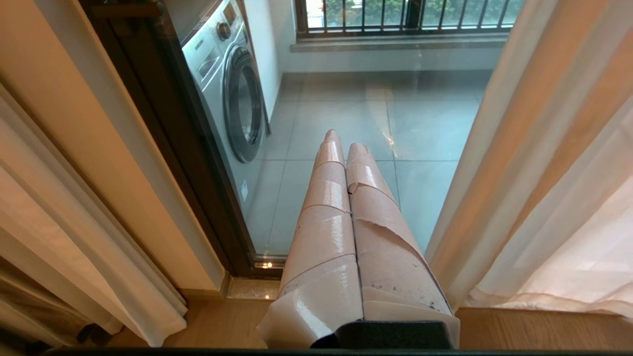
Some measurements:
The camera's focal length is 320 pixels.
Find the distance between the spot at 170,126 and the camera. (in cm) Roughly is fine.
71
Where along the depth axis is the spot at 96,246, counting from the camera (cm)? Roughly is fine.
72
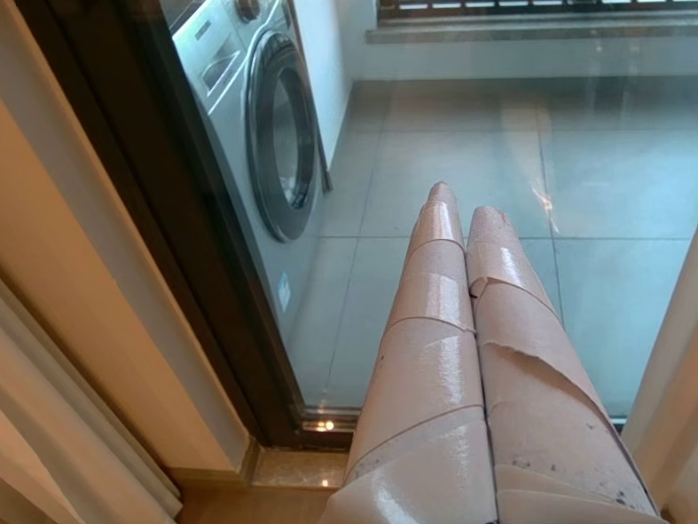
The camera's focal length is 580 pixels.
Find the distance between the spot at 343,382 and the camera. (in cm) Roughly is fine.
119
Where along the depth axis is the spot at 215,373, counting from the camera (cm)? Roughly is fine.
108
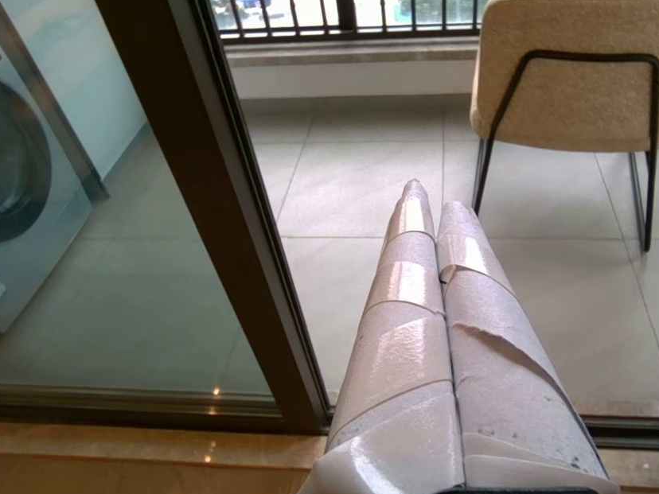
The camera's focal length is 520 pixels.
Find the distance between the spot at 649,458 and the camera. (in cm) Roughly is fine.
106
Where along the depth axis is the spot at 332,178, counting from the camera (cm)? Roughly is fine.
203
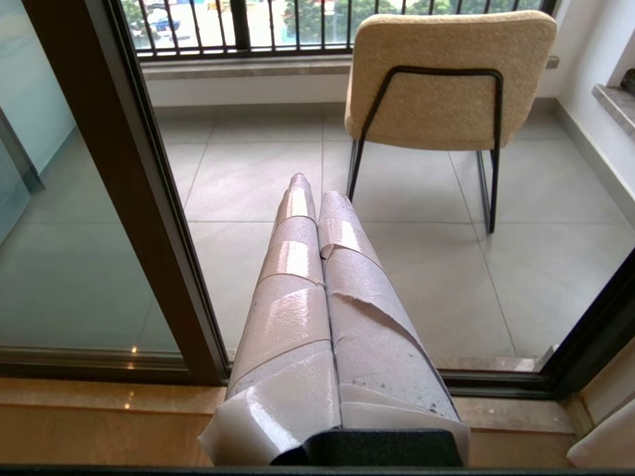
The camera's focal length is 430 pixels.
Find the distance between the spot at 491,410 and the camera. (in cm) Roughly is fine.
119
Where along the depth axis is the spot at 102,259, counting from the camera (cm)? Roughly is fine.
87
